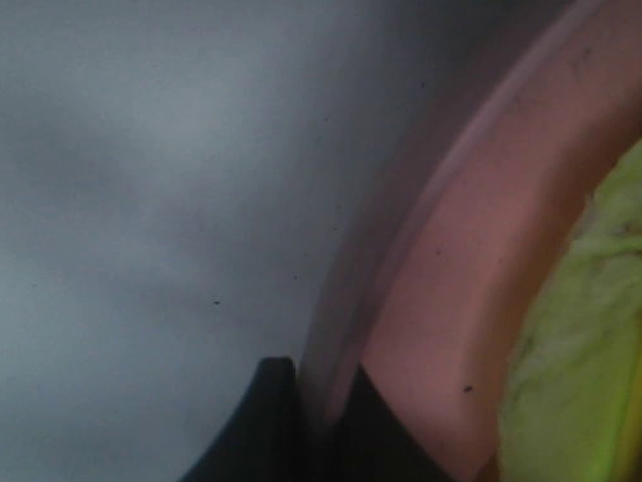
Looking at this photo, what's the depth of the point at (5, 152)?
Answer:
170 millimeters.
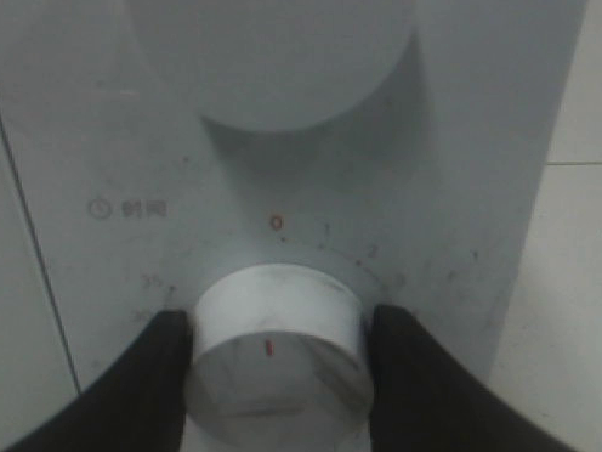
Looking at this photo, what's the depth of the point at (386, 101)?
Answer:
98 millimeters.
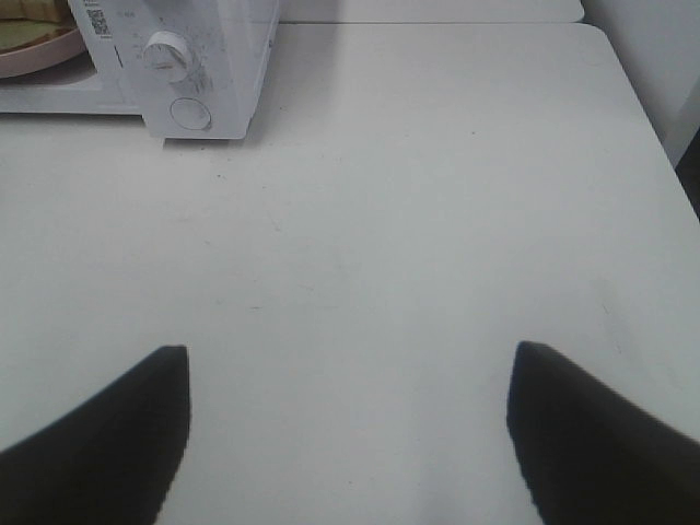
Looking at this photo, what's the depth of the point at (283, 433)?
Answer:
355 millimeters.
